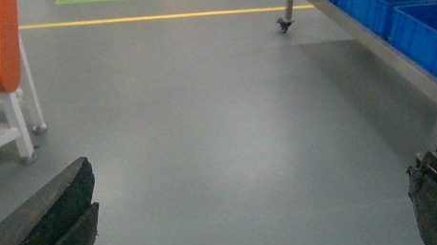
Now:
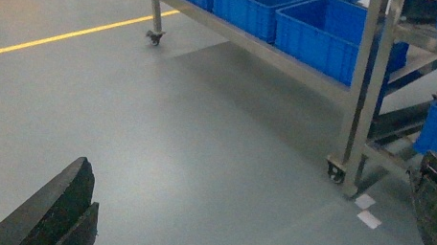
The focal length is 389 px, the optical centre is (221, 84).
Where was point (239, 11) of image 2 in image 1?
[361, 6]
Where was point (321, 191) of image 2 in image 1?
[403, 185]
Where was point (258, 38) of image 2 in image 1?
[373, 32]
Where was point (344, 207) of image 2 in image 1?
hidden
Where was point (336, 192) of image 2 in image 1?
hidden
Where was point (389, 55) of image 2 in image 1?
out of view
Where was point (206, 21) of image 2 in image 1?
[330, 12]
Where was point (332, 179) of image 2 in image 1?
hidden
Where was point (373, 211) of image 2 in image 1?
out of view
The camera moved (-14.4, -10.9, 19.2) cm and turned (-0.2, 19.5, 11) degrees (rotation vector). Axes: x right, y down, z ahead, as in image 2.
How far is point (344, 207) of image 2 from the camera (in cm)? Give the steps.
Match in image 1: hidden, so can't triangulate
Depth by eye ≈ 136.8 cm
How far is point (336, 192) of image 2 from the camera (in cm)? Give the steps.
Match in image 1: hidden, so can't triangulate
Depth by eye ≈ 142.6 cm
